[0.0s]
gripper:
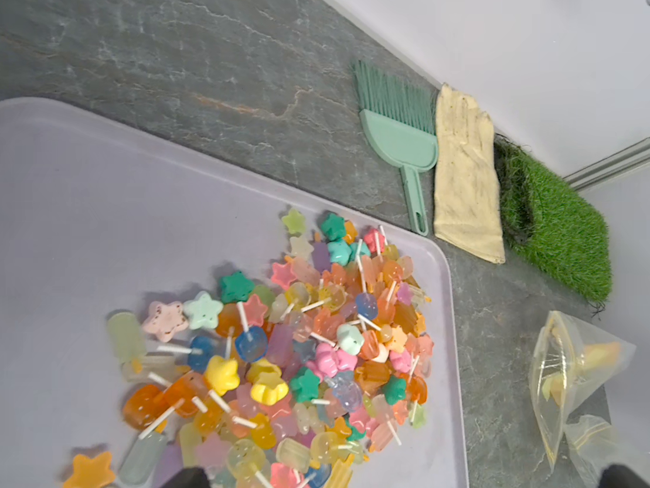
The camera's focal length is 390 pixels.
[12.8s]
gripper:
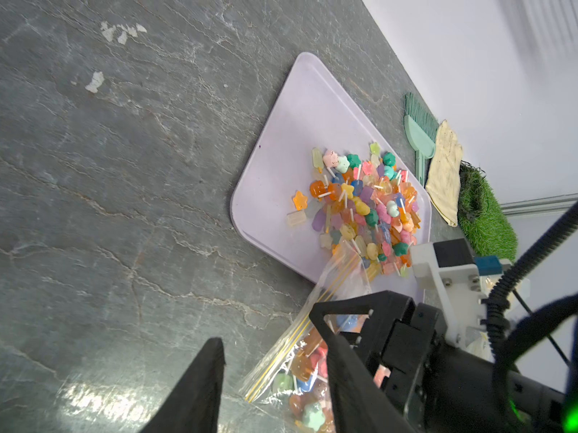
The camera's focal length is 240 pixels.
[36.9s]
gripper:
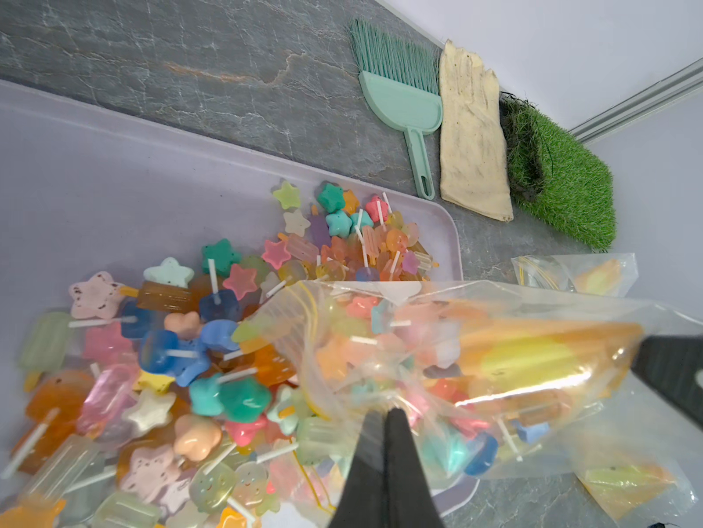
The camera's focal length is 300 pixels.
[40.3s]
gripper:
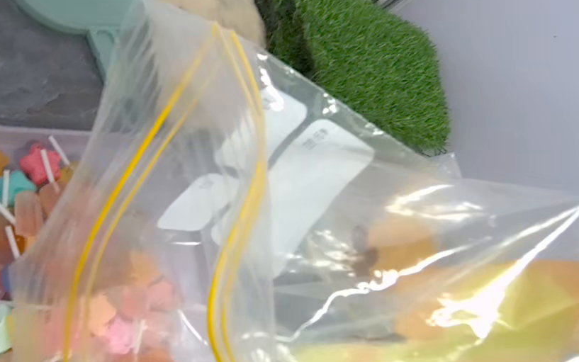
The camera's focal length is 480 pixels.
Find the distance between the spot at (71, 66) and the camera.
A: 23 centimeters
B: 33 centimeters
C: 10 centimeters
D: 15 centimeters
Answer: B
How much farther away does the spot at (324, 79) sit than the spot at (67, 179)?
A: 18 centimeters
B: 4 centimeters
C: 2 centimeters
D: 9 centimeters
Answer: A
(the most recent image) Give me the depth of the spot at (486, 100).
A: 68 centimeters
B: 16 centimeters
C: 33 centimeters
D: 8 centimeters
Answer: A
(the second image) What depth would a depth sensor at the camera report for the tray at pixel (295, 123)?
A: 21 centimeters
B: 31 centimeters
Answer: B
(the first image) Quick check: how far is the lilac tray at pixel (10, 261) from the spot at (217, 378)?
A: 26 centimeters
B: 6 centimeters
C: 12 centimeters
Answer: C
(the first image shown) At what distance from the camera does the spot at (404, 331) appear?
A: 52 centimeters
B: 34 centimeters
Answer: B
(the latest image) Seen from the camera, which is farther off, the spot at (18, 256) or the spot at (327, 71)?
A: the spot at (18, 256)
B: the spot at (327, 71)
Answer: B
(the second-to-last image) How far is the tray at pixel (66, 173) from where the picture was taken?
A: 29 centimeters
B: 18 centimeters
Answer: B
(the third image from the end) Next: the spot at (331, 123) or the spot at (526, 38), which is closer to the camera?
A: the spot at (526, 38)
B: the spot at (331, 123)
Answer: B
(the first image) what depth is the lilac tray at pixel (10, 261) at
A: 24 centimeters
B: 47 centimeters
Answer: A
